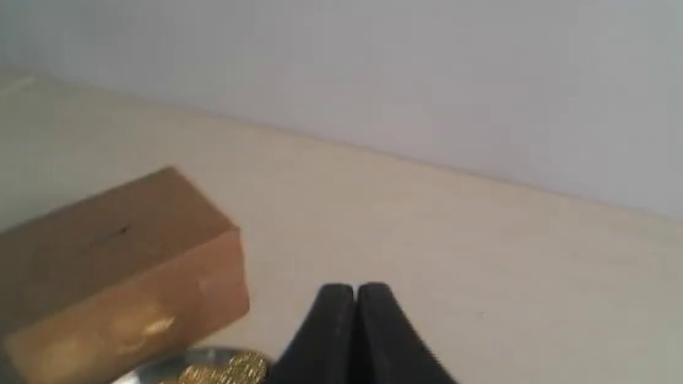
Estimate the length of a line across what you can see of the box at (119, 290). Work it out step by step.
True size ~ 14.9 cm
Edge pixels: (79, 202), (151, 359)
Apparent size = sqrt((151 - 79)**2 + (359 - 202)**2) = 173 px
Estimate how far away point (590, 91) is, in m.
0.59
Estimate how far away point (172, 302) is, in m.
0.49
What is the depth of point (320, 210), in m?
0.68
